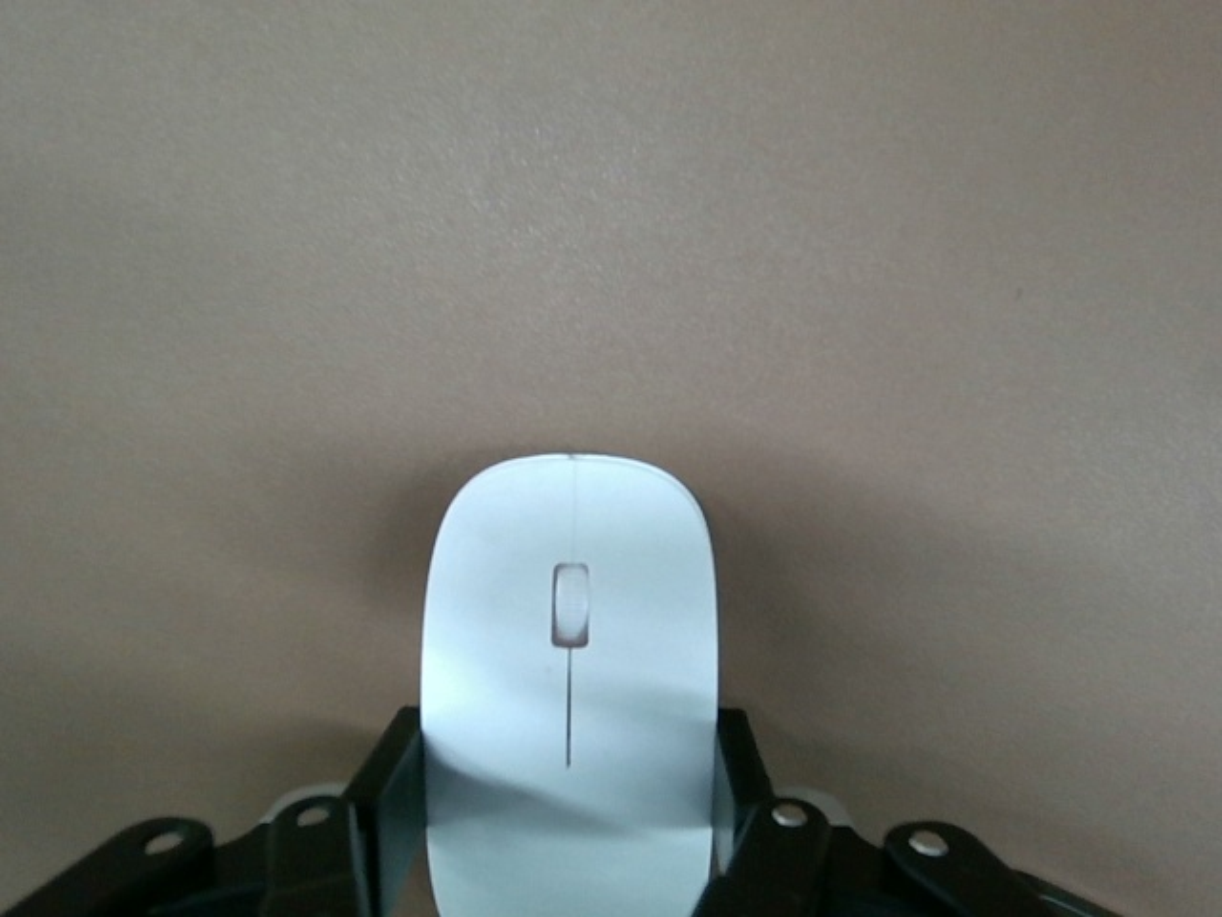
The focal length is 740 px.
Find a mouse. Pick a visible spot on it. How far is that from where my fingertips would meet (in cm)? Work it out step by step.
Where the fingertips would meet: at (570, 746), depth ≈ 16.4 cm
Mouse: at (569, 635), depth ≈ 14.4 cm
Ahead = object depth − fingertip depth = 14.4 − 16.4 = -2.0 cm
Right of the fingertips ≈ 0.1 cm
Down from the fingertips ≈ -2.9 cm
Total distance = √(ahead² + right² + down²) = √((-2.0)² + 0.1² + (-2.9)²) = 3.5 cm
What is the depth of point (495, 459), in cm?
15.8
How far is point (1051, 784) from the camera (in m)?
0.17
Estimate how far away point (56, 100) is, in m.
0.15
